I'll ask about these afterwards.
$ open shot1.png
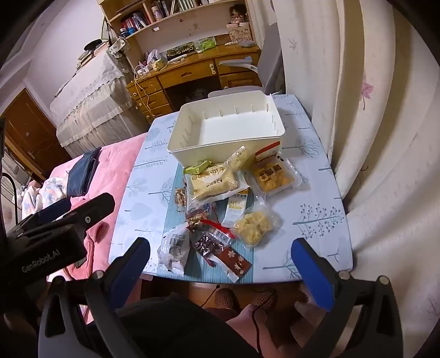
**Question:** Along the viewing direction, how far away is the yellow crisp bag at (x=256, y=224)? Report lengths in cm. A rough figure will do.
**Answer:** From the viewpoint of this photo, the yellow crisp bag at (x=256, y=224) is 35cm away.

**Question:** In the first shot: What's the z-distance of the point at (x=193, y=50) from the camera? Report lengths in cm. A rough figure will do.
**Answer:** The point at (x=193, y=50) appears at a camera distance of 116cm.

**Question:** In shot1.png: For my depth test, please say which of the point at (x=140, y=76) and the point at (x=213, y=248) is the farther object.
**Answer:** For the point at (x=140, y=76) versus the point at (x=213, y=248), the deeper object is the point at (x=140, y=76).

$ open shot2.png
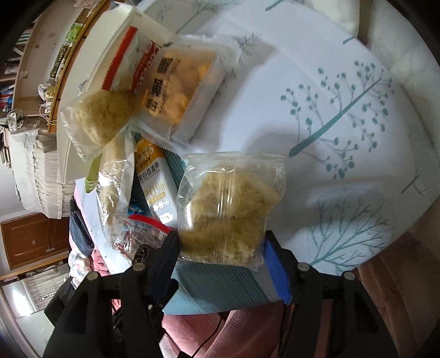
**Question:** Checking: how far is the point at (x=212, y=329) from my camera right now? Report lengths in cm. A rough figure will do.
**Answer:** The depth of the point at (x=212, y=329) is 61cm.

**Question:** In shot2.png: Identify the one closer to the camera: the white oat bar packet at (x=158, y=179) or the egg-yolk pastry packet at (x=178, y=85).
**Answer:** Of the white oat bar packet at (x=158, y=179) and the egg-yolk pastry packet at (x=178, y=85), nearest the camera position is the egg-yolk pastry packet.

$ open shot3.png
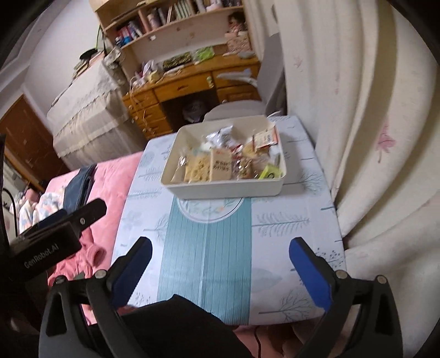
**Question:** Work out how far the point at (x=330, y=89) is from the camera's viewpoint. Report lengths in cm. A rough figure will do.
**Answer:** The point at (x=330, y=89) appears at a camera distance of 27cm.

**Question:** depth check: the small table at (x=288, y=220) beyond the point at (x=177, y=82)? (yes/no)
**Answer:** No

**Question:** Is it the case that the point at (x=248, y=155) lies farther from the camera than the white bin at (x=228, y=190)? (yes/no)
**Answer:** Yes

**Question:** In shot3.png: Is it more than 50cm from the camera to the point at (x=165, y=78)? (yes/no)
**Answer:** Yes

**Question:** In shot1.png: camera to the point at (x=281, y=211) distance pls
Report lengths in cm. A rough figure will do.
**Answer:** From the lens, the point at (x=281, y=211) is about 38cm away.

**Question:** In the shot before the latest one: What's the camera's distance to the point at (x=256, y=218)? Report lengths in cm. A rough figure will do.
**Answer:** The photo places the point at (x=256, y=218) at a depth of 11cm.

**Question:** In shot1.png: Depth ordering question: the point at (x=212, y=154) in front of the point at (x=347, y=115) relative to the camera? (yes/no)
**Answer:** No

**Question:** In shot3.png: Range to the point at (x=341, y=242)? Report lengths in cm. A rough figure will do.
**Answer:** The camera sees the point at (x=341, y=242) at a depth of 32cm.

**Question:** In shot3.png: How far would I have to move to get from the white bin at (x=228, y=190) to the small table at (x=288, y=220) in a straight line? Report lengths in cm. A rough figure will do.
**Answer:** The white bin at (x=228, y=190) and the small table at (x=288, y=220) sit about 17cm from each other.

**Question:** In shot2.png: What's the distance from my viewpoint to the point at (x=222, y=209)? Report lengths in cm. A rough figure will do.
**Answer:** The distance between the lens and the point at (x=222, y=209) is 11cm.

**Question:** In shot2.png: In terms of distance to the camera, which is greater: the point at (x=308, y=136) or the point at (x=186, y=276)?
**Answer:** When the point at (x=308, y=136) and the point at (x=186, y=276) are compared by camera distance, the farther is the point at (x=186, y=276).

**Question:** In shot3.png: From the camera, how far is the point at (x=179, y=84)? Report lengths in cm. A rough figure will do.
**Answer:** The point at (x=179, y=84) has a depth from the camera of 111cm.

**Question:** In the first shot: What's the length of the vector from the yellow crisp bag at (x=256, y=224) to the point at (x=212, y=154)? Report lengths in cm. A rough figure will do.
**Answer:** Between the yellow crisp bag at (x=256, y=224) and the point at (x=212, y=154), the distance is 22cm.

